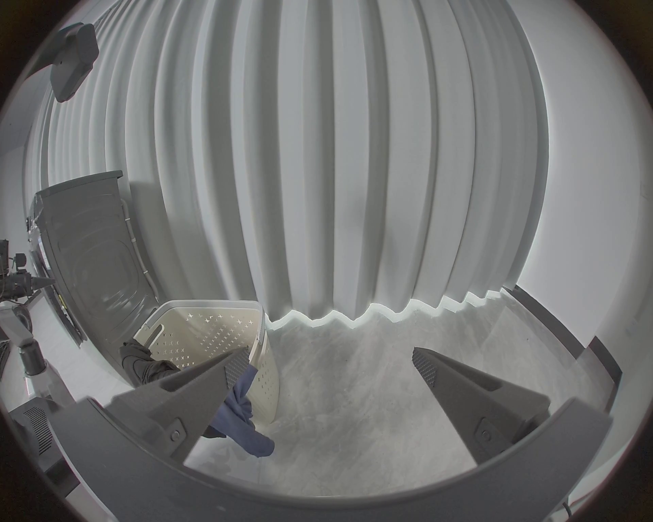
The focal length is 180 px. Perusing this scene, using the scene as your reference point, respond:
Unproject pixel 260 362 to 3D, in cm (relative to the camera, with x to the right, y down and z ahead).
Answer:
(-15.0, 22.9, 35.3)

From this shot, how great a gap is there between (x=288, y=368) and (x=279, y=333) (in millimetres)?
208

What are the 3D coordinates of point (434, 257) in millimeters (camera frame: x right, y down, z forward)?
(535, -16, 795)

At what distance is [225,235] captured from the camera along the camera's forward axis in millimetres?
666

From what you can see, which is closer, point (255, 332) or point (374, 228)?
point (255, 332)

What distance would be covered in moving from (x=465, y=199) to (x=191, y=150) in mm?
1206

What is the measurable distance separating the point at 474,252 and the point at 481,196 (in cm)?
28.8

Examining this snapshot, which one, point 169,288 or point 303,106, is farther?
point 169,288

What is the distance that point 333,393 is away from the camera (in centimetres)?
54.3

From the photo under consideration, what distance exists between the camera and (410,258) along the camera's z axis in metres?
0.746

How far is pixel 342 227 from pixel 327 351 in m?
0.529

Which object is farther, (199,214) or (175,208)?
(199,214)

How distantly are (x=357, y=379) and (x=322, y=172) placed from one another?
2.560 ft

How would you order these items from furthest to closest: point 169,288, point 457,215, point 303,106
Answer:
point 169,288 → point 457,215 → point 303,106

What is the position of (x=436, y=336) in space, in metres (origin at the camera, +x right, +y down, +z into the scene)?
(0.535, 0.369, 0.735)

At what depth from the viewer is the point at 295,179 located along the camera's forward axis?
1.999 ft

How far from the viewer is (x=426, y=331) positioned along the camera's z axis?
77.3cm

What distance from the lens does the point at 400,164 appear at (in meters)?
0.625

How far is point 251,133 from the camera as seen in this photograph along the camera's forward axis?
1.644 feet

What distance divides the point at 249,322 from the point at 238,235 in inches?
15.53

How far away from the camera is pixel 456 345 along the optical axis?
667 millimetres

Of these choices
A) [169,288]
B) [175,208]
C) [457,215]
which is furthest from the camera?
[169,288]

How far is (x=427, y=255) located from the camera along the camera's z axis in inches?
31.89
